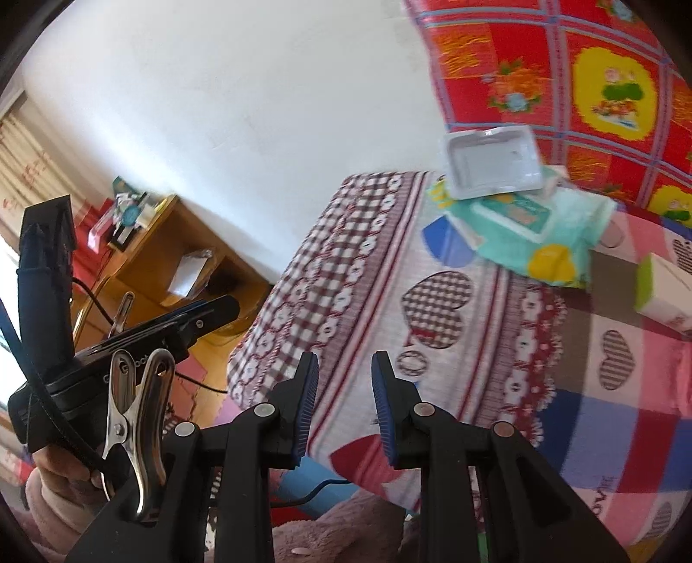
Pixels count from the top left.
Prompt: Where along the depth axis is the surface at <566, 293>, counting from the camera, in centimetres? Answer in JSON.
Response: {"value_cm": 19.6}

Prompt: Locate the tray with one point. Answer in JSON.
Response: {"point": [493, 163]}

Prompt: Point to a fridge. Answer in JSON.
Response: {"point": null}

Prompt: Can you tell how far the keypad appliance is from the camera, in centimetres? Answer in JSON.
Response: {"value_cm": null}

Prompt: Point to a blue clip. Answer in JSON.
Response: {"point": null}

